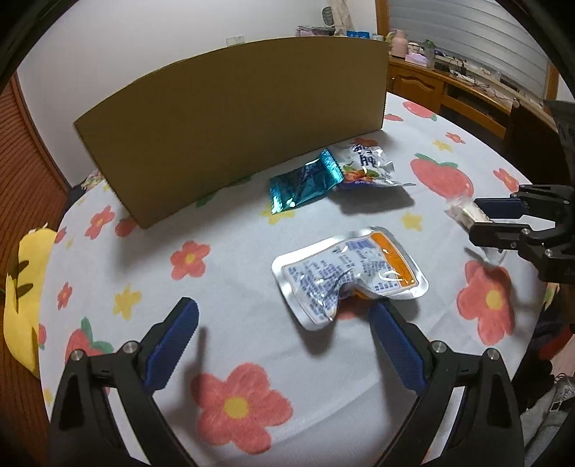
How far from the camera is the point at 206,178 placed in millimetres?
179

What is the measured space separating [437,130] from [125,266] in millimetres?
427

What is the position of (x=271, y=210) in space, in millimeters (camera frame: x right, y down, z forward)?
(-11, -22, 172)

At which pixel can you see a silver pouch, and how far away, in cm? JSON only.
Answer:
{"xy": [350, 273], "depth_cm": 11.1}

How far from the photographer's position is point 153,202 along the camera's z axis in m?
0.165

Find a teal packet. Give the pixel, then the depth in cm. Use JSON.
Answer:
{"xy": [306, 183], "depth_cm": 16.7}

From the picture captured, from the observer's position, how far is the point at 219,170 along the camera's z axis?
0.592 feet

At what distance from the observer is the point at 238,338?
0.373ft

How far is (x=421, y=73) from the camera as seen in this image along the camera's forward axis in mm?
830

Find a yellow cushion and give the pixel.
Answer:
(22, 291)

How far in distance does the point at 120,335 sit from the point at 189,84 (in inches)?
7.25

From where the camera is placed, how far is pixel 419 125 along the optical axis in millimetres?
255

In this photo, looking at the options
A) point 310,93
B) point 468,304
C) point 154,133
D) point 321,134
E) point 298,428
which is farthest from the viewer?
point 321,134

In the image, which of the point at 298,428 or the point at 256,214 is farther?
the point at 256,214

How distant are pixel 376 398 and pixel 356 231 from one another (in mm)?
109

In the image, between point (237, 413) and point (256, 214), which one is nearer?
point (237, 413)

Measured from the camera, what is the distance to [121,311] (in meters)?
0.127

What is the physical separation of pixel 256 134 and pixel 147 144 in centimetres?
9.1

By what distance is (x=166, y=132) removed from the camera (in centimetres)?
13.0

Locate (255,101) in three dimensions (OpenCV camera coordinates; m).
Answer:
(-0.024, -0.108, 0.149)
